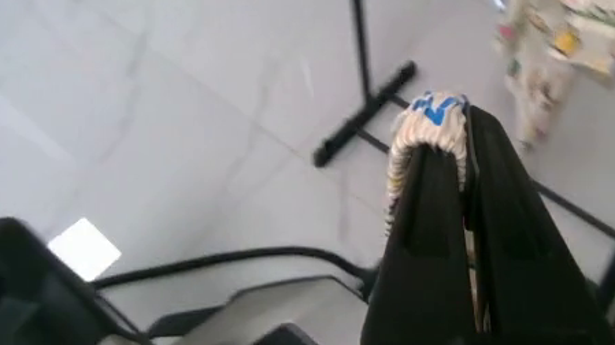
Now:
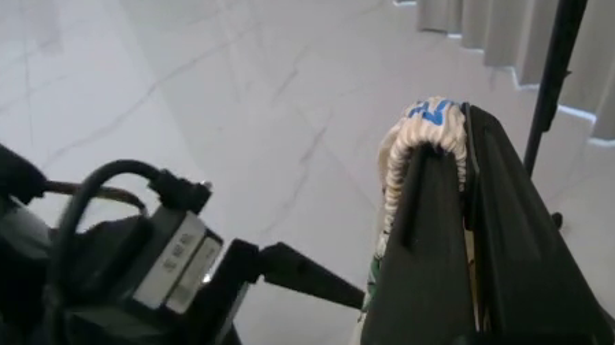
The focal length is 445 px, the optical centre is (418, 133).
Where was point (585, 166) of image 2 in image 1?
[432, 11]
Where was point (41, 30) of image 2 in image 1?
out of view
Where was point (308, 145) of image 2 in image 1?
[133, 53]
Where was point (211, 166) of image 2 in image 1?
[16, 102]
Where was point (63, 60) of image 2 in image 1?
out of view
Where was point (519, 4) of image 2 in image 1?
out of view
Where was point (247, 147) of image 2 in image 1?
[56, 71]
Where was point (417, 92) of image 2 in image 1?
out of view
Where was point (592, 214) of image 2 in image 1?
[444, 55]
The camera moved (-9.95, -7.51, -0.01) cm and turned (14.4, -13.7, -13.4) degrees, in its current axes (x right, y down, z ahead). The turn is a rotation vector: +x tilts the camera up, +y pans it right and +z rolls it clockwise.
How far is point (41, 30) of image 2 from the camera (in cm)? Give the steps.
Match in image 1: out of view, so can't triangulate
Depth by eye ~ 194.5 cm
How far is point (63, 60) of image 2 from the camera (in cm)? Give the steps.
Match in image 1: out of view, so can't triangulate
Depth by eye ~ 178.3 cm
